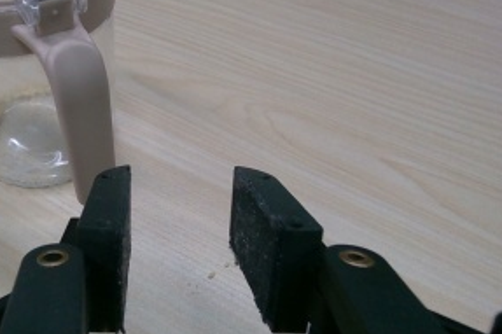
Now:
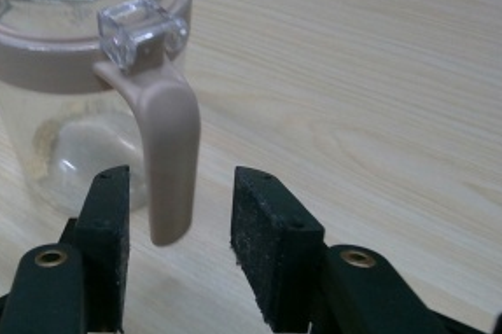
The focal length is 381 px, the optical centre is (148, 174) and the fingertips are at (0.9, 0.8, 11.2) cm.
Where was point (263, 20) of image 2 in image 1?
[211, 13]
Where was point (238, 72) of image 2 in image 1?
[183, 59]
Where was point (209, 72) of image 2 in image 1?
[155, 59]
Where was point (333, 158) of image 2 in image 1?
[263, 136]
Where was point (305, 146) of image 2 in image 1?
[239, 125]
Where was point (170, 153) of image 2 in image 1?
[80, 106]
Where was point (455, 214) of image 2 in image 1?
[369, 185]
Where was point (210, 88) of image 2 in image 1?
[155, 73]
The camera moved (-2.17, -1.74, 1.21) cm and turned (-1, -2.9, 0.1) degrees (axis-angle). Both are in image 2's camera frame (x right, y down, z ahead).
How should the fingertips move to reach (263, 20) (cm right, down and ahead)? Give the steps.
Match in image 1: (211, 13)
Lens distortion: small
With the camera's turn undone = (211, 13) rotated by (1, 2.9, -0.1) degrees = (231, 3)
Parallax in x = 231 - 263 = -32 px
Pixels from centre = 231 - 148 = 83 px
Depth = (focal length * move right - pixels from centre * move ahead) / parallax = (381 * (-2.17) - 83 * 1.21) / (-32) = (-826.77 - 100.43) / (-32) = -927.2 / (-32) = 29.0 cm
Right of the camera = (x - centre x) * depth / focal length = (263 - 148) * 29.0 / 381 = 8.8 cm
Down from the camera = (y - centre y) * depth / focal length = (20 - 174) * 29.0 / 381 = -11.7 cm
From the fingertips = (right, down, depth) - fingertips = (8.8, -11.7, 29.0) - (0.9, 0.8, 11.2) = (7.9, -12.5, 17.8) cm
Is that point where the fingertips would close? no
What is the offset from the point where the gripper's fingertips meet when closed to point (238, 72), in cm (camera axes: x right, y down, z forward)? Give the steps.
Match in image 1: (183, 59)
Lens distortion: small
With the camera's turn undone = (183, 59) rotated by (1, 2.9, -0.1) degrees = (203, 51)
Parallax in x = 203 - 238 = -35 px
Pixels from centre = 203 - 148 = 55 px
Depth = (focal length * move right - pixels from centre * move ahead) / parallax = (381 * (-2.17) - 55 * 1.21) / (-35) = (-826.77 - 66.55) / (-35) = -893.32 / (-35) = 25.5 cm
Right of the camera = (x - centre x) * depth / focal length = (238 - 148) * 25.5 / 381 = 6.0 cm
Down from the camera = (y - centre y) * depth / focal length = (72 - 174) * 25.5 / 381 = -6.8 cm
From the fingertips = (right, down, depth) - fingertips = (6.0, -6.8, 25.5) - (0.9, 0.8, 11.2) = (5.1, -7.6, 14.3) cm
Is that point where the fingertips would close? no
